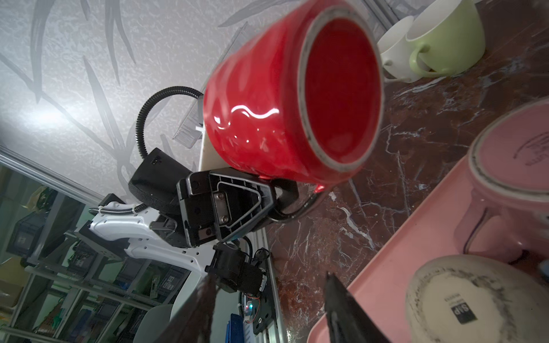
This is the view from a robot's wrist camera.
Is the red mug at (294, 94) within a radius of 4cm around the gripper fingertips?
no
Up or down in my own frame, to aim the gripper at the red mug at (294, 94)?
up
